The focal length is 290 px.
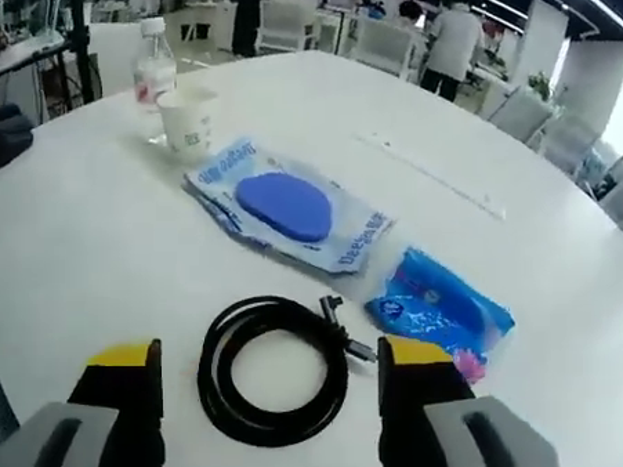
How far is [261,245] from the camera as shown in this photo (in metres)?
0.267

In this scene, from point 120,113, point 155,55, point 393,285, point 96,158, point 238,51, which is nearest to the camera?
point 393,285

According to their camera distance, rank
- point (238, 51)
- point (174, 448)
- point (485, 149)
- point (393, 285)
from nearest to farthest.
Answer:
point (174, 448) → point (393, 285) → point (485, 149) → point (238, 51)

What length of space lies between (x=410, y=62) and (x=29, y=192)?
258.7cm

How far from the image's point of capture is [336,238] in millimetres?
289

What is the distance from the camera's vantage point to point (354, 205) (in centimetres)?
32.5

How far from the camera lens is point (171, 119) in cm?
29.0

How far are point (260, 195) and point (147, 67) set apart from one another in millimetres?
224

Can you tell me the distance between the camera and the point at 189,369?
0.180 metres

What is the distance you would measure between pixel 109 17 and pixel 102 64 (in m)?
3.788

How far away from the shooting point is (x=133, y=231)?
0.252 meters

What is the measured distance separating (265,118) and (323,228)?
275 millimetres

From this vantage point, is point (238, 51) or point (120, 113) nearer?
point (120, 113)

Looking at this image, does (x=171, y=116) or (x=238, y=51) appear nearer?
(x=171, y=116)

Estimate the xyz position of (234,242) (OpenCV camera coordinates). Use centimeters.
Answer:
(-7.3, 0.9, 27.1)

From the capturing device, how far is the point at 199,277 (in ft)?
0.774

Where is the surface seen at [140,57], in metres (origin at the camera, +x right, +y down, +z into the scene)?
(-0.212, -0.226, 0.275)

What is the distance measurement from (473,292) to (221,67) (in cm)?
75.2

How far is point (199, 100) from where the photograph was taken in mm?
313

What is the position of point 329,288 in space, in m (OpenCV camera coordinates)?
(0.017, 0.048, 0.258)

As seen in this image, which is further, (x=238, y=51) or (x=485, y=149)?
(x=238, y=51)

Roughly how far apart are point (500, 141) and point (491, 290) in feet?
2.043

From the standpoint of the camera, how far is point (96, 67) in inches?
49.25
